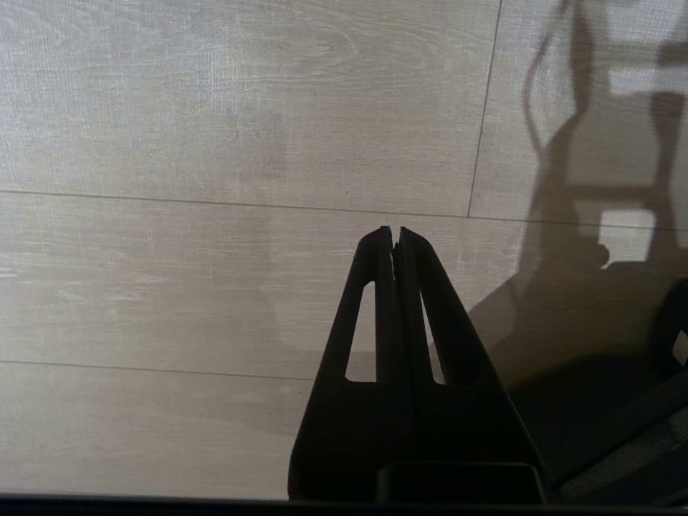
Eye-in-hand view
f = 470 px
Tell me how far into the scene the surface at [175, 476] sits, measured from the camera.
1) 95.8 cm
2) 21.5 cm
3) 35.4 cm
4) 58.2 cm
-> 4
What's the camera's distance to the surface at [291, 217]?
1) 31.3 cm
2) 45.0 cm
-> 2
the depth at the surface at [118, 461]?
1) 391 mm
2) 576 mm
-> 2
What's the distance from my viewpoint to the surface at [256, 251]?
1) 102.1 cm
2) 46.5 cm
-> 2
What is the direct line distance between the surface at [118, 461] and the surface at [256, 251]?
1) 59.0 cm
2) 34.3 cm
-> 2
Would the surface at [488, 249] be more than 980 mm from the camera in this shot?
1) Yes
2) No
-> 2
